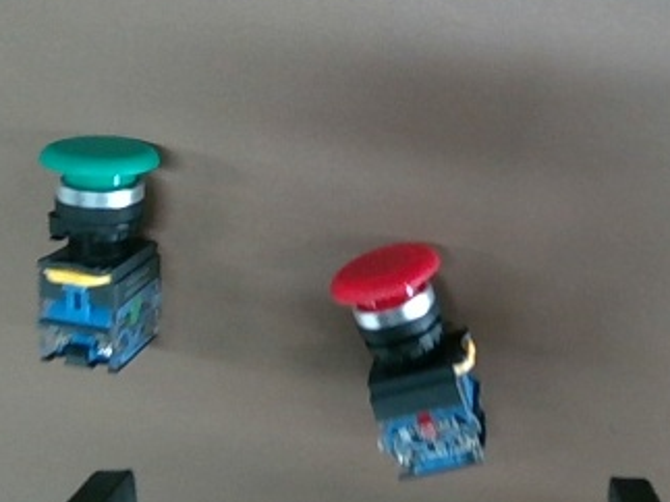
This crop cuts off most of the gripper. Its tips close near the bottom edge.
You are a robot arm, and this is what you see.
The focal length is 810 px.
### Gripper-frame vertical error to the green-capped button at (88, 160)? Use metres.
For the arm to point straight at the green-capped button at (88, 160), its up/down shift in the end effector's frame is 0.062 metres up.

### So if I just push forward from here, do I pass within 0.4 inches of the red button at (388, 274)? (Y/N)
N

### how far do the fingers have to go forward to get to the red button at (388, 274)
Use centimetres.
Only counting the approach direction, the red button at (388, 274) is forward of the fingertip plane by 10.8 centimetres.

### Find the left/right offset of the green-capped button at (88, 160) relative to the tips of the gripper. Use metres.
The sideways correction needed to align the end effector with the green-capped button at (88, 160) is 0.101 metres left.

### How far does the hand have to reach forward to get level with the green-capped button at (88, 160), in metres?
The remaining forward travel before the fingers are even with the green-capped button at (88, 160) is 0.107 metres.

